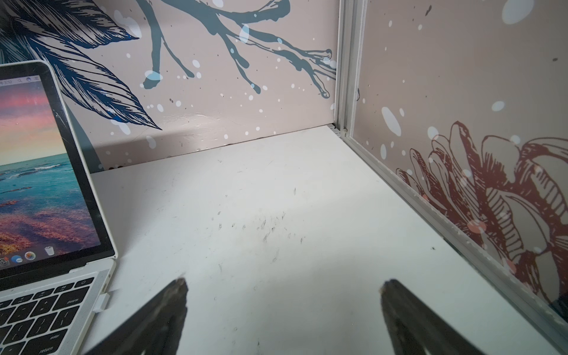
Question: If the end effector should aim straight at the receiver located at (103, 303), what in-plane move is needed (centimeters)? Return JSON. Count right and up as positive.
Answer: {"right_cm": -18.7, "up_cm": -11.2}

Question: How much reach is still needed along the approach axis to get level with the receiver located at (103, 303) (centimeters)? Return JSON.
Answer: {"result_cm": 6.4}

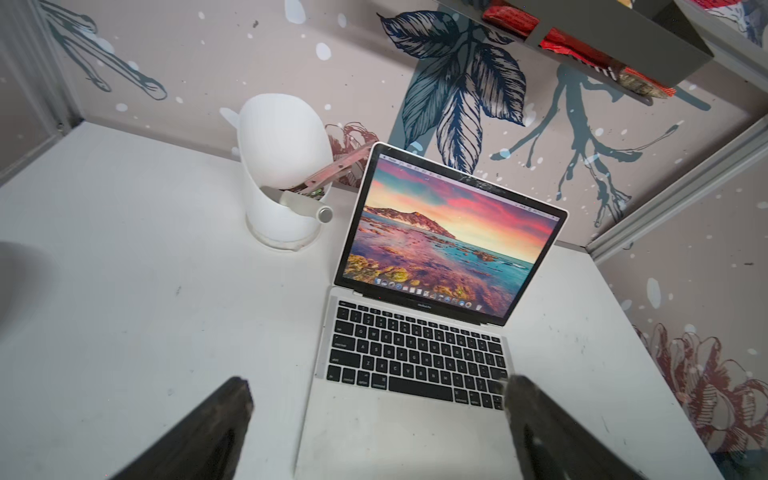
Question: How much reach is still needed along the approach axis to get level with the white container located at (282, 165) (centimeters)? Return JSON.
Answer: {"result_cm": 32.7}

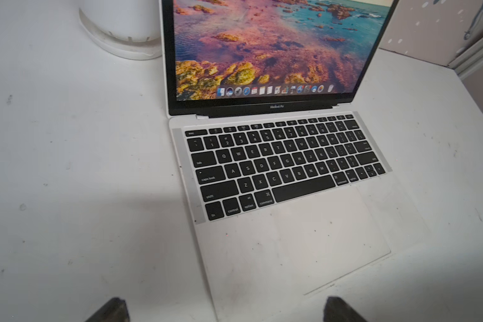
Question: How much reach is still needed along the approach axis to get level with the slim silver laptop located at (304, 237) (centimeters)? Return JSON.
Answer: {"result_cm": 12.6}

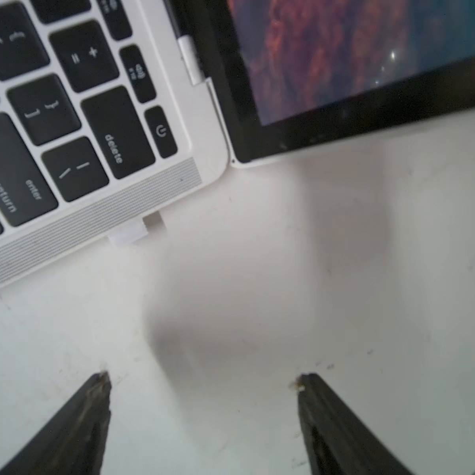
Question: How much reach is still needed along the approach axis to get level with the laptop located at (10, 135) (centimeters)? Return JSON.
Answer: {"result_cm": 2.9}

